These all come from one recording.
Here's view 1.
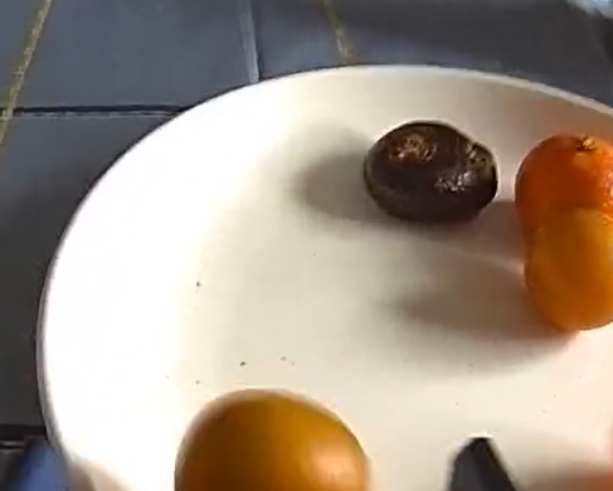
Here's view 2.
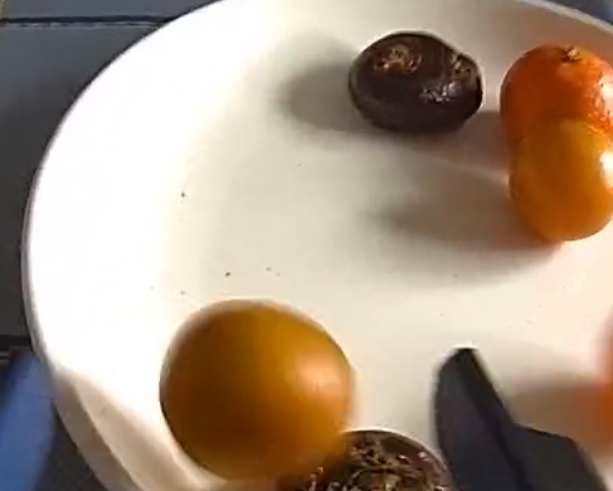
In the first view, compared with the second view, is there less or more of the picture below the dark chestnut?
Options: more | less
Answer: less
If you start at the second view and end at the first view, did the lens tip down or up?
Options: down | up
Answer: up
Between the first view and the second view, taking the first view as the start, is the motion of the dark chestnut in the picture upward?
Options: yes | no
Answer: yes
